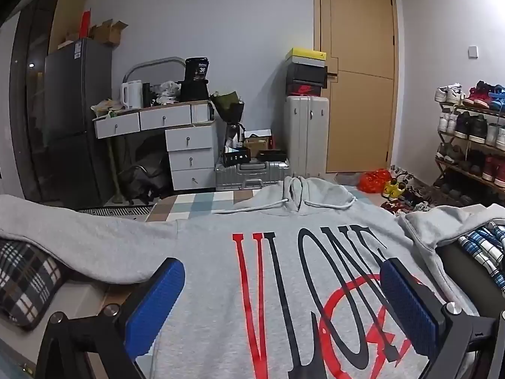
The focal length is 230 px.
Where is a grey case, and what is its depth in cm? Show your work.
Pixel: (255, 174)
Endpoints: (215, 176), (289, 172)
Apparent size = sqrt((289 - 215)^2 + (176 - 172)^2) = 74 px
Actual size: about 41.4 cm
Distance from the camera = focal length * actual size / apparent size = 230 * 41.4 / 74 = 128.7 cm
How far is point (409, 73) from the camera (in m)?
1.570
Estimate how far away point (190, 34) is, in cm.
134.0
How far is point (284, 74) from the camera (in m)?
1.599
